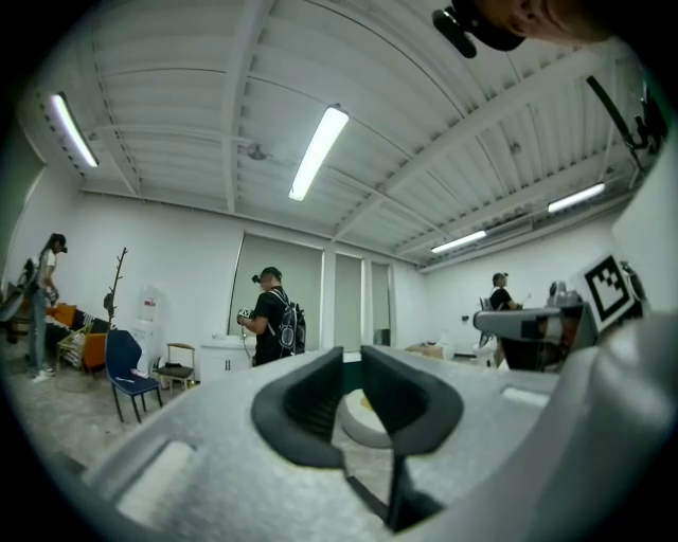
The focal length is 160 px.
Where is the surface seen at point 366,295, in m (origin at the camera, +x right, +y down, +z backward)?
(0.420, 0.603, -3.414)

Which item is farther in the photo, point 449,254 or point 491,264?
point 449,254

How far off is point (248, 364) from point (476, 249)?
15.496 feet

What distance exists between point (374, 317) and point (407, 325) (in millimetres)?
937

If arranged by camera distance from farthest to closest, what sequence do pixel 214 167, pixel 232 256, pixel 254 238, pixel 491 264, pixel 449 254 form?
pixel 449 254 > pixel 491 264 > pixel 254 238 > pixel 232 256 > pixel 214 167

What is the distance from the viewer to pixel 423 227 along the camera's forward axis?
3022 millimetres

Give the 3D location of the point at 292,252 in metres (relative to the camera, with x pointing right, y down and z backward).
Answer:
(-1.015, -0.297, -2.931)

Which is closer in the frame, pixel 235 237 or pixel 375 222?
pixel 235 237

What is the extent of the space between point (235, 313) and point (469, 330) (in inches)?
195.51

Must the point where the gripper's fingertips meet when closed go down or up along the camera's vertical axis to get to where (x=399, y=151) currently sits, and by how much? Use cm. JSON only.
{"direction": "up", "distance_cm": 134.0}

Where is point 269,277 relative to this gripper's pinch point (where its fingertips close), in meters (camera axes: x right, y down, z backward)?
(-0.743, 0.041, -1.330)

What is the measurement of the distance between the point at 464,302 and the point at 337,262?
3.34 m

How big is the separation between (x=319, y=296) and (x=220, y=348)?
183.1cm

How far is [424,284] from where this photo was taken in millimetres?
4541

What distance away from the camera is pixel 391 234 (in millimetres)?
3338

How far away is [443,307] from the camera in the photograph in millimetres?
3940

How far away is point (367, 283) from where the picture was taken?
3.51 meters

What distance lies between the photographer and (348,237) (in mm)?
3258

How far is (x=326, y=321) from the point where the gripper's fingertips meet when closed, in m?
2.85

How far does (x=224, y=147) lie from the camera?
1.13 m

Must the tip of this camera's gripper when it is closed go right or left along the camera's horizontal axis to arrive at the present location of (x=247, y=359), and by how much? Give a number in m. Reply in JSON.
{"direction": "left", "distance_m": 1.213}

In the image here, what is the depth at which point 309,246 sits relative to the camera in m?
3.06

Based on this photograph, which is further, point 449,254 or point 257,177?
point 449,254

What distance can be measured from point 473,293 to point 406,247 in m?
2.08

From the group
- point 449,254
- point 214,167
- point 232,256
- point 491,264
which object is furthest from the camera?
point 449,254

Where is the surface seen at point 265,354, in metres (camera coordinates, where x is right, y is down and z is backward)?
(-0.663, 0.705, -1.133)

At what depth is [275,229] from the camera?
9.123 feet
